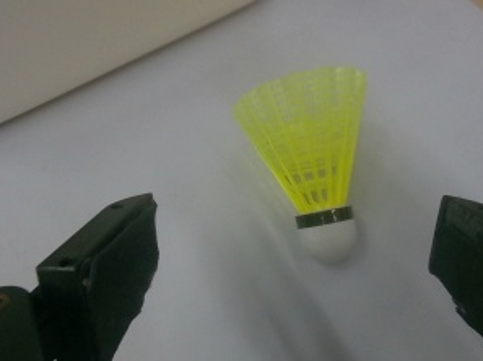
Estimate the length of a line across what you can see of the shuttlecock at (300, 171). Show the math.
Actual size ≈ 7.0 cm
Edge pixels: (300, 72), (300, 234)
Size in pixels = 234 − 72 = 162 px
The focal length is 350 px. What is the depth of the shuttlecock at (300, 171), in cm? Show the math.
Depth = focal length × actual size ÷ size in pixels = 350 × 7.0 ÷ 162 = 15.1 cm
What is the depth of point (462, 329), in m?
0.158
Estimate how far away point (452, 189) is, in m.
0.183
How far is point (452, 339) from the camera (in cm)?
15.6
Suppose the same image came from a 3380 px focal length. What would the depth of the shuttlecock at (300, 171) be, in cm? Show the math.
Depth = focal length × actual size ÷ size in pixels = 3380 × 7.0 ÷ 162 = 146.0 cm
